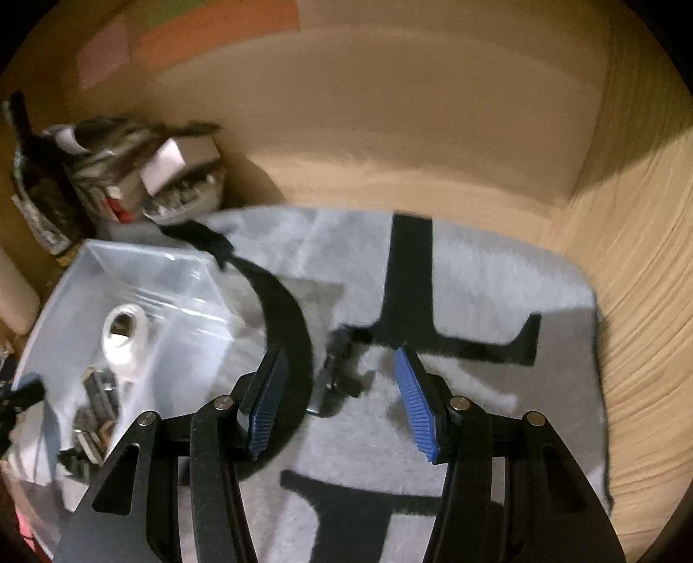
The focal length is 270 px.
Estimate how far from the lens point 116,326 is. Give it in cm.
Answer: Approximately 15.2 cm
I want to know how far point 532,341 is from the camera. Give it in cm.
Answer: Approximately 17.8 cm
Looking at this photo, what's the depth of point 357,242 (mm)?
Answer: Approximately 247 mm
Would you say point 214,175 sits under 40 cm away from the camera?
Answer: Yep
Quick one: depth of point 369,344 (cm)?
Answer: Approximately 18.9 cm
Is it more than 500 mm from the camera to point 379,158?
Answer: Nope
